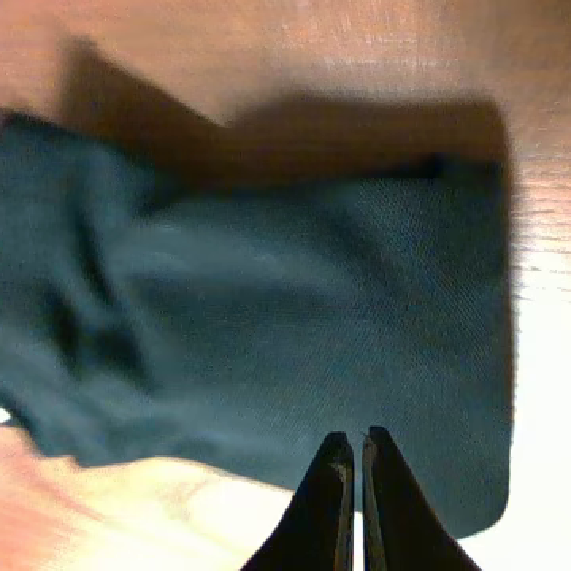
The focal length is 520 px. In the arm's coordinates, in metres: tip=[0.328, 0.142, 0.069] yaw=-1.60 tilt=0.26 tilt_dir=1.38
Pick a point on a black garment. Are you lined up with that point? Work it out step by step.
Black garment: pixel (202, 325)
Spot straight below the gripper: (410, 323)
Offset right in the image ~ -0.064 m
Offset up in the image ~ -0.005 m
Image right, in the arm's axes = (cos(yaw), sin(yaw)) = (cos(-1.60), sin(-1.60)) = (-0.029, -1.000)
Image up, in the arm's axes = (-sin(yaw), cos(yaw)) = (1.000, -0.029)
Move = offset right * image right + offset up * image up = -0.064 * (-0.029, -1.000) + (-0.005) * (1.000, -0.029) = (-0.003, 0.064) m
Target = tip + move = (0.328, 0.142) + (-0.003, 0.064) = (0.325, 0.206) m
Distance to move = sqrt((-0.003)**2 + 0.064**2) = 0.064 m
Lined up (within 0.02 m)? 0.064 >= 0.02, so no
